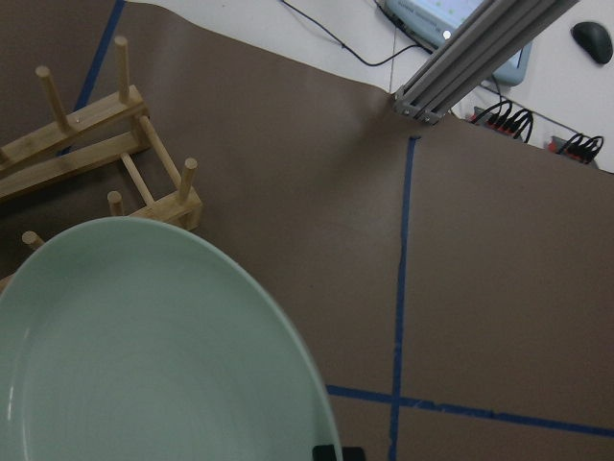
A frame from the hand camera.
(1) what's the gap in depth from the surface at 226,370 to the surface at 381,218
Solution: approximately 36.9 cm
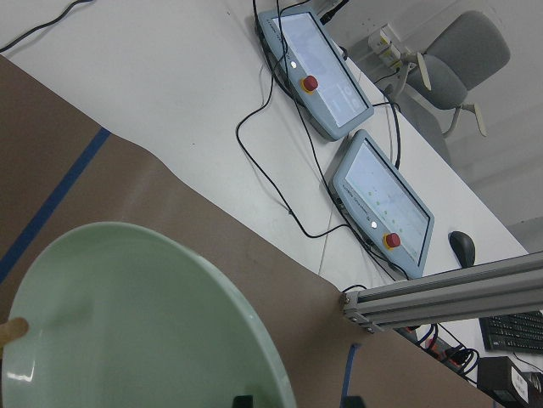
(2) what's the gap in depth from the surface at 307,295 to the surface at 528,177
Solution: approximately 165.0 cm
